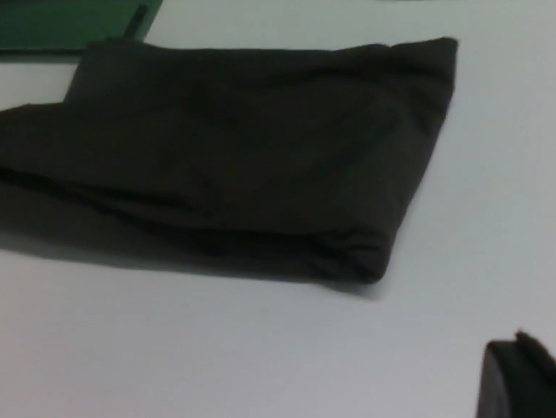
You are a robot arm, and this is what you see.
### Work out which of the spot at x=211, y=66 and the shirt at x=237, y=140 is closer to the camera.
The shirt at x=237, y=140

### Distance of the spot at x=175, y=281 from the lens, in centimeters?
About 43.5 cm

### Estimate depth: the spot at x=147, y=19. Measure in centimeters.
About 65.3 cm

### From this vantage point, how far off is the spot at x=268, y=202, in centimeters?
About 41.4 cm

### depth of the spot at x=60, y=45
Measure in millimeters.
About 640 mm

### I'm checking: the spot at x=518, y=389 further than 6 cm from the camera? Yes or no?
Yes

